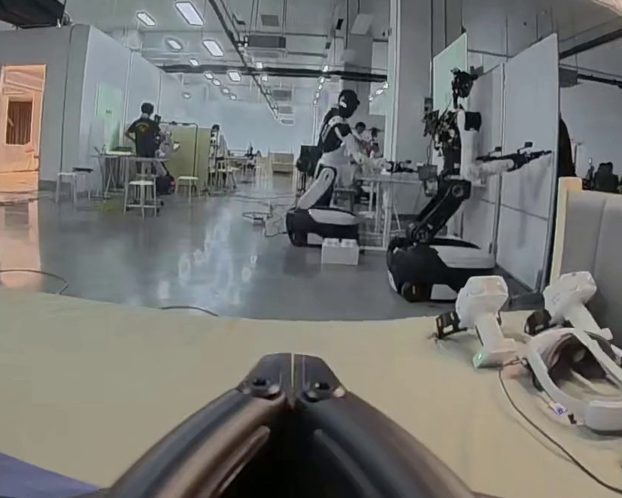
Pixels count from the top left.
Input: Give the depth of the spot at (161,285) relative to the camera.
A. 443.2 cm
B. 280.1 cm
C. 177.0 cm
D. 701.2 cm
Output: B
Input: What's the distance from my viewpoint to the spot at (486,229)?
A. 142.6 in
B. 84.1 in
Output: A
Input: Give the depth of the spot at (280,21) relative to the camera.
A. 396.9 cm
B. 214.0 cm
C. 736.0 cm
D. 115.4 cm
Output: C
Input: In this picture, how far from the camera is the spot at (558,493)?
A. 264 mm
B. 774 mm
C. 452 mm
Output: C
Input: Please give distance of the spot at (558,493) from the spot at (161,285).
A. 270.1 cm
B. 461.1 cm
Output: A
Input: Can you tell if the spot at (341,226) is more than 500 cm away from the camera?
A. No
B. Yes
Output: A
